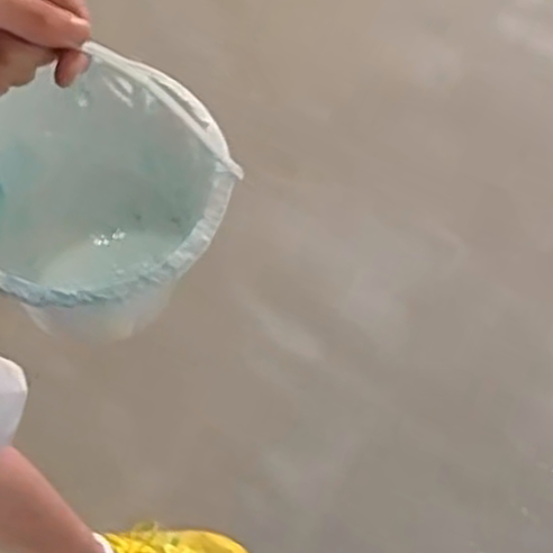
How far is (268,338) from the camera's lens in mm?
1511

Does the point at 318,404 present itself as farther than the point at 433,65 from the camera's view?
No

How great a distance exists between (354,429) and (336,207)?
0.454 metres

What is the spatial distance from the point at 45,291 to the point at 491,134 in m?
1.441

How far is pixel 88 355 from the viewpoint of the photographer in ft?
4.868

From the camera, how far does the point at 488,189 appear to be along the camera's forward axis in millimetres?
1709

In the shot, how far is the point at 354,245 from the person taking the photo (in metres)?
1.635

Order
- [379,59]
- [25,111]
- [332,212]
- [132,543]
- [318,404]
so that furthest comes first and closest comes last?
1. [379,59]
2. [332,212]
3. [318,404]
4. [132,543]
5. [25,111]

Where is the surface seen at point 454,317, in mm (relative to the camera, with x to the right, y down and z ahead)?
(314, 72, 1550)

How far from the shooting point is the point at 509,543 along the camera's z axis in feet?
4.406

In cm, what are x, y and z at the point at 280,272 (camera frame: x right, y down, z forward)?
(0.7, -0.7, 158.8)

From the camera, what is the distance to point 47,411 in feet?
4.736

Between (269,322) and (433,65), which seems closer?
(269,322)

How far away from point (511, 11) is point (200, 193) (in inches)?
58.89

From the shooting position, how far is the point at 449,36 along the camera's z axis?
1.869 m

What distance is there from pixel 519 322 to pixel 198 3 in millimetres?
1029

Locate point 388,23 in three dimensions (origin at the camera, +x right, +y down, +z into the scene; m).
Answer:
(0.245, -0.554, 1.881)

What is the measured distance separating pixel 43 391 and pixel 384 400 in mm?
565

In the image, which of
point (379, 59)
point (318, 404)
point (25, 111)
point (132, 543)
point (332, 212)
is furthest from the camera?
point (379, 59)

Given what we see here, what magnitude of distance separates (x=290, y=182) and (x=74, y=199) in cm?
111.4

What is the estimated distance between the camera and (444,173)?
1730 millimetres

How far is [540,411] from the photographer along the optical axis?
4.717ft

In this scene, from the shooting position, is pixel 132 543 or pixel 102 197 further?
pixel 132 543
